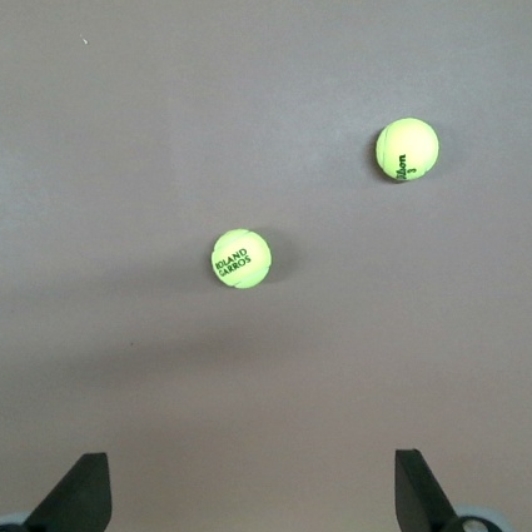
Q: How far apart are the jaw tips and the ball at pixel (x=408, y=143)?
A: Approx. 17.2 inches
